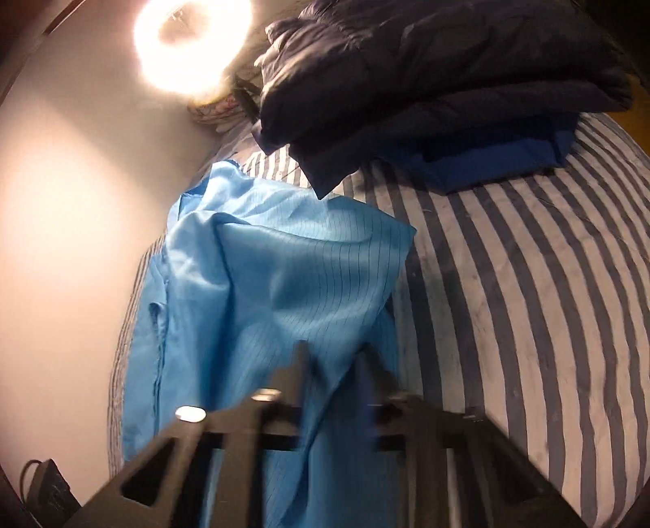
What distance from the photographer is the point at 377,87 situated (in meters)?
0.11

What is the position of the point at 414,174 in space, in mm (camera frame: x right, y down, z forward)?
(64, -80, 167)

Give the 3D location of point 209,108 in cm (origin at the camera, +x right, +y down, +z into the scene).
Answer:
(-49.3, -71.8, 76.4)

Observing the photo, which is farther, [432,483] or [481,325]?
[481,325]

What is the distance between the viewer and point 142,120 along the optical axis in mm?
577

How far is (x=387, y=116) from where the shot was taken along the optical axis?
12.7 cm

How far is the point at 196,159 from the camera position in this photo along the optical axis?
0.82 meters

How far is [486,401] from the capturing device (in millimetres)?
91

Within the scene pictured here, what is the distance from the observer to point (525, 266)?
10.3cm

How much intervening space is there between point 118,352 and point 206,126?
38.78 inches

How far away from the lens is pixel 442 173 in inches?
5.99

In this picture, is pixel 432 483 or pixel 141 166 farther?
pixel 141 166

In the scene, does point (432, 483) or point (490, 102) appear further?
point (490, 102)

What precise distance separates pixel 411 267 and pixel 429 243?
0.78 inches

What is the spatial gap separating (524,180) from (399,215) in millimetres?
97

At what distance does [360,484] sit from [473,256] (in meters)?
0.13

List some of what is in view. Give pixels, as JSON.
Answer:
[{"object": "pale wall", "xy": [61, 203]}]

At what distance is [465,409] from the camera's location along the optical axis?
95 millimetres
